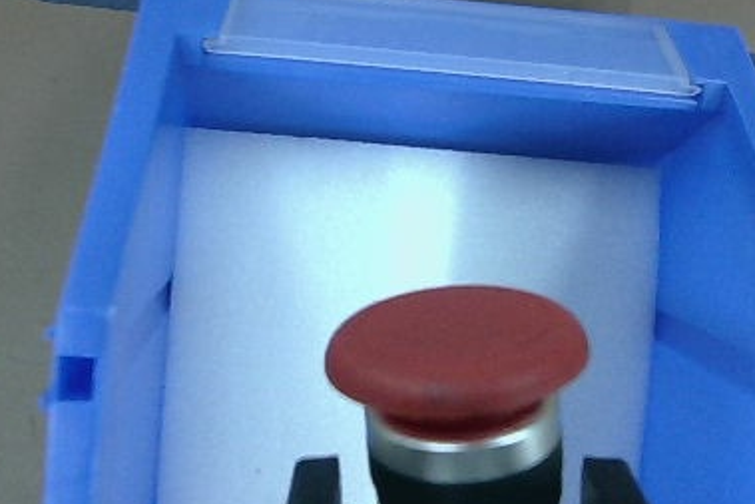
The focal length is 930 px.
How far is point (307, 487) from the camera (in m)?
0.146
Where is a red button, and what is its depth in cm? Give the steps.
Location: (453, 361)
Endpoints: (327, 362), (586, 362)
Apparent size = 586 − 327 = 259 px
Real size ≈ 4.0 cm
Distance = focal length × real size / apparent size = 930 × 4.0 / 259 = 14.4 cm
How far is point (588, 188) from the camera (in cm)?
33.5
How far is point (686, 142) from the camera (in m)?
0.321
